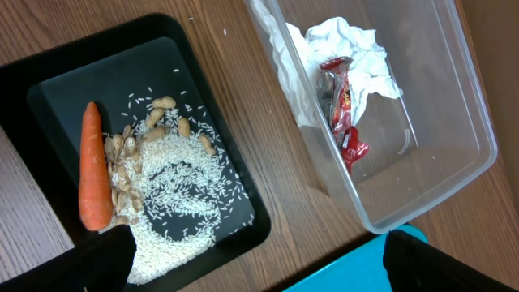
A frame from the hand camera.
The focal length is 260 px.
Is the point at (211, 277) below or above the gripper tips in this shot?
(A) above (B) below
B
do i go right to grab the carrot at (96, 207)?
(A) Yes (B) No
B
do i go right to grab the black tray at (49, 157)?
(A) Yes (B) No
B
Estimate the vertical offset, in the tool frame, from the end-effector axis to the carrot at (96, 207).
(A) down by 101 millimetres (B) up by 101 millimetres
A
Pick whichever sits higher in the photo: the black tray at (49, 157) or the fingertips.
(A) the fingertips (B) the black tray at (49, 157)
B
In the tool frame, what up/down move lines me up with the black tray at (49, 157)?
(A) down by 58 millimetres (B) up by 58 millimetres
A
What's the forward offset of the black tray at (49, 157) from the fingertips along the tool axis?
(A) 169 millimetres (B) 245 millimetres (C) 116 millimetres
A
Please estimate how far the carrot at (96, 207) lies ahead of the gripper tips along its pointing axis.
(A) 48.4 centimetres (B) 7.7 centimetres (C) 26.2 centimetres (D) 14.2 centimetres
D
